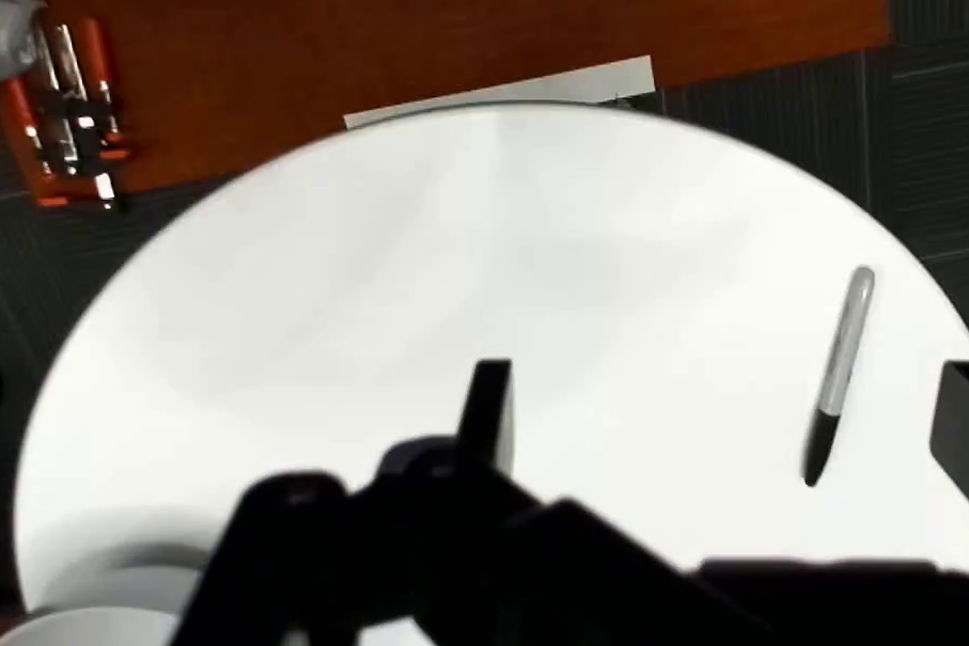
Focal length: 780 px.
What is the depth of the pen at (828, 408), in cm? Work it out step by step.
Actual span ≈ 13.4 cm
Endpoints: (808, 486), (865, 266)
Span in pixels = √((865 - 808)² + (486 - 266)²) = 227 px
Depth = focal length · actual span / span in pixels = 780 · 13.4 / 227 = 46.0 cm
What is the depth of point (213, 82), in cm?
102.9
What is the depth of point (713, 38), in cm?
105.5
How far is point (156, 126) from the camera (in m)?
1.046
